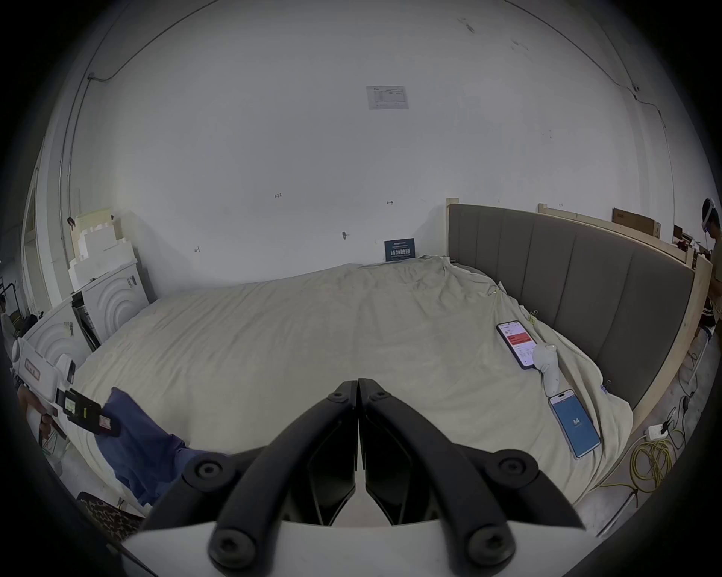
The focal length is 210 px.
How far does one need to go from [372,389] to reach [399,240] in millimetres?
1178

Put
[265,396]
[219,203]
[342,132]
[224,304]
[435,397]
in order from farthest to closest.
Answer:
[219,203], [342,132], [224,304], [265,396], [435,397]

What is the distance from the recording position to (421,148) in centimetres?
99.8

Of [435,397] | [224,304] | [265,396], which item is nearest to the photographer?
[435,397]

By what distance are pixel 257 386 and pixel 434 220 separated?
1176 millimetres

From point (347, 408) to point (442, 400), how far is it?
364 millimetres

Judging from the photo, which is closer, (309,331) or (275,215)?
(309,331)

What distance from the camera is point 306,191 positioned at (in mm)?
1062

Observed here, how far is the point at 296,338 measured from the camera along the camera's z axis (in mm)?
595

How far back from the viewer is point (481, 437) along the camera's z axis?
266mm

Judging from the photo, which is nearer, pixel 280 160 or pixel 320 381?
pixel 320 381

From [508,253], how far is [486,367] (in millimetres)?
416

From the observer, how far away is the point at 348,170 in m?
1.034

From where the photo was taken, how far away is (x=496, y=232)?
25.67 inches

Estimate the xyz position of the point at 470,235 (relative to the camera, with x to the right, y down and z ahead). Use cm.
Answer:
(48.0, -23.5, 84.1)

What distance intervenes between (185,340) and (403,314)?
2.600 feet

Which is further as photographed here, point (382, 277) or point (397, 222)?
point (397, 222)

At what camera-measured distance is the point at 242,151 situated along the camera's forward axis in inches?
36.59

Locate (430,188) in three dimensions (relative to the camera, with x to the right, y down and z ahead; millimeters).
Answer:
(392, -574, 1091)

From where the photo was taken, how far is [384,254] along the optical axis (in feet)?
4.024

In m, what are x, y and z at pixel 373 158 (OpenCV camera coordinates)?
(0.065, -0.703, 1.014)

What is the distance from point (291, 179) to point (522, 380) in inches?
50.13

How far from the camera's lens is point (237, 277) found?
3.987 feet
